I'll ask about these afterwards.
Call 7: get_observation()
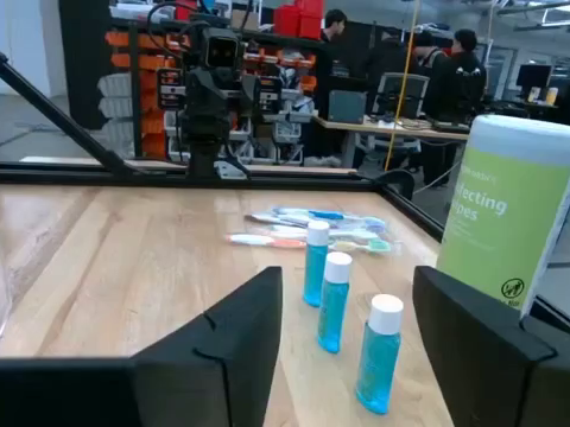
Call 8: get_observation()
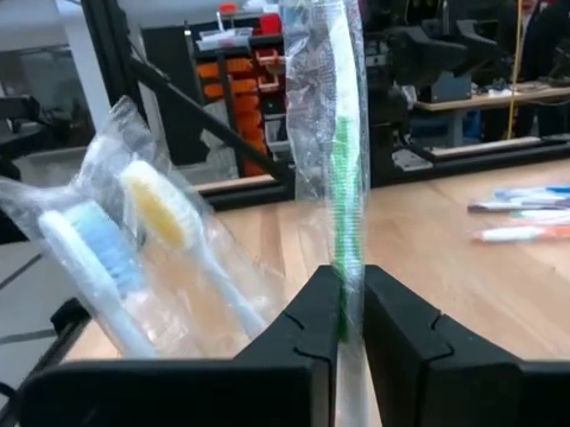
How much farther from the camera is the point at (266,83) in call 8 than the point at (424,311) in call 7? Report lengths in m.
2.110 metres

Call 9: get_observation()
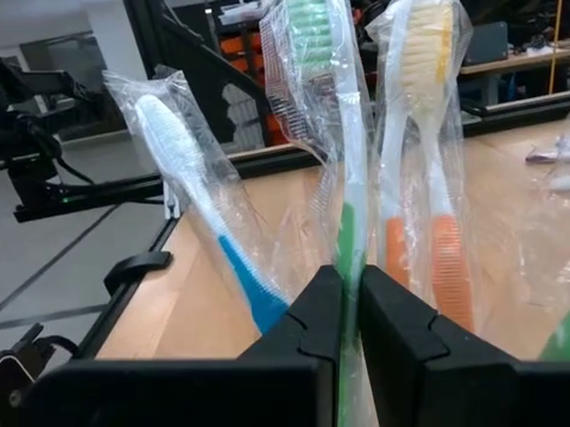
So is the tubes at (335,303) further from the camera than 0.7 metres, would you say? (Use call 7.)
No

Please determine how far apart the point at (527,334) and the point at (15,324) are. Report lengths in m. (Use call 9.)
2.290 metres

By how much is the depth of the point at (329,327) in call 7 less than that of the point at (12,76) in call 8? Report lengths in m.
3.952 metres

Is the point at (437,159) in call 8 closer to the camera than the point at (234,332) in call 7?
No

